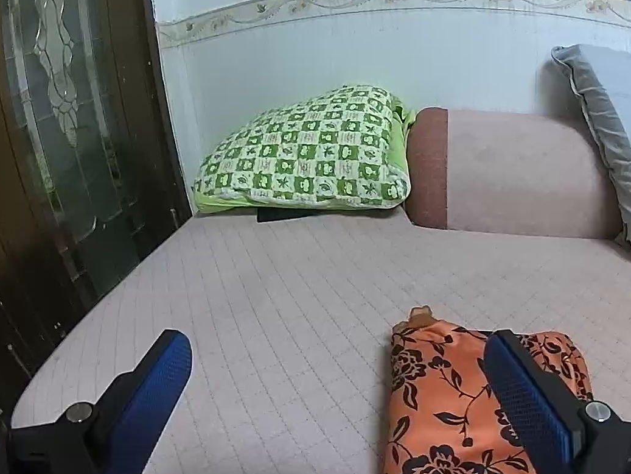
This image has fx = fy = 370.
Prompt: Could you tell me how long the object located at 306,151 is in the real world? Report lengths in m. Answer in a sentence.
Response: The maximum extent of the object located at 306,151 is roughly 0.490 m.

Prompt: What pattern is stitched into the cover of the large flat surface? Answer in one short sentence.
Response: It has a quilted pattern of crossing diagonal lines.

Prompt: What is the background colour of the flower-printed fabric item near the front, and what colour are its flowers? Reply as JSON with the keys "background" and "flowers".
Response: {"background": "orange", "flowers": "black"}

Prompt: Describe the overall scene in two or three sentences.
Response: A wide padded surface like a bed or sofa stands against a pale wall, with pillows and cushions along the back and a dark-framed door with glass panels on the left. A fabric item with a floral print lies near the front, partly behind one of the two gripper fingers that reach in from the bottom corners.

